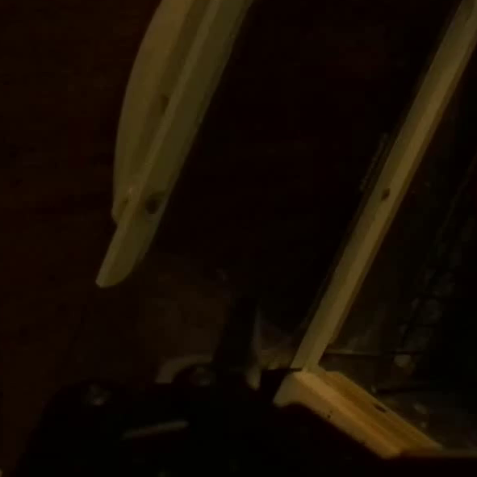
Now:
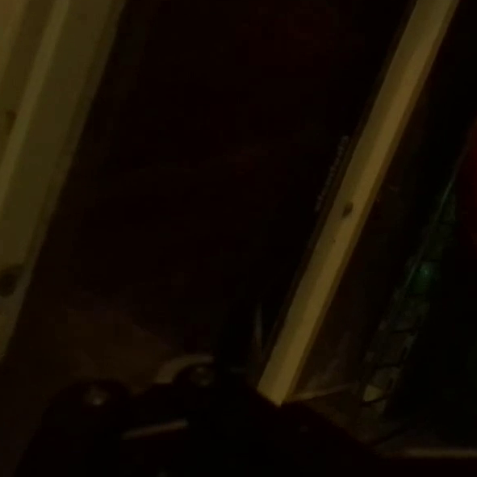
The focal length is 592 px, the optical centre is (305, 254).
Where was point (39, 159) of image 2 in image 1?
[181, 126]
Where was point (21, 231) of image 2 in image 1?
[166, 171]
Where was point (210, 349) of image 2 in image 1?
[272, 298]
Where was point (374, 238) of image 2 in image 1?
[408, 223]
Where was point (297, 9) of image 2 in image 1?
[352, 38]
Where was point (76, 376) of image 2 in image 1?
[176, 298]
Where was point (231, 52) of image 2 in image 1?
[302, 67]
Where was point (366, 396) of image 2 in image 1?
[397, 362]
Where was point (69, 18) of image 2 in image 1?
[207, 40]
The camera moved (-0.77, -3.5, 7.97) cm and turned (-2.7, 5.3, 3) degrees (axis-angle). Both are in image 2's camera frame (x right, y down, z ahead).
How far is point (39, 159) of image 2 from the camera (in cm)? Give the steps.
In image 1: (181, 126)
Lens distortion: small
With the camera's turn undone = (181, 126) rotated by (2.7, -5.3, -3) degrees = (113, 101)
Parallax in x = 113 - 39 = 74 px
Pixels from centre = 113 - 305 = -192 px
Depth = (focal length * move right - pixels from centre * move ahead) / parallax = (592 * (-0.77) - (-192) * 7.97) / 74 = (-455.84 - (-1530.24)) / 74 = 1074.4 / 74 = 14.5 cm
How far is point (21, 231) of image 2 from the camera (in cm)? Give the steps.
In image 1: (166, 171)
Lens distortion: small
With the camera's turn undone = (166, 171) rotated by (2.7, -5.3, -3) degrees = (100, 149)
Parallax in y = 149 - 231 = -82 px
Pixels from centre = 149 - 254 = -105 px
Depth = (focal length * move down - pixels from centre * move ahead) / parallax = (592 * (-3.5) - (-105) * 7.97) / (-82) = (-2072 - (-836.85)) / (-82) = -1235.15 / (-82) = 15.1 cm
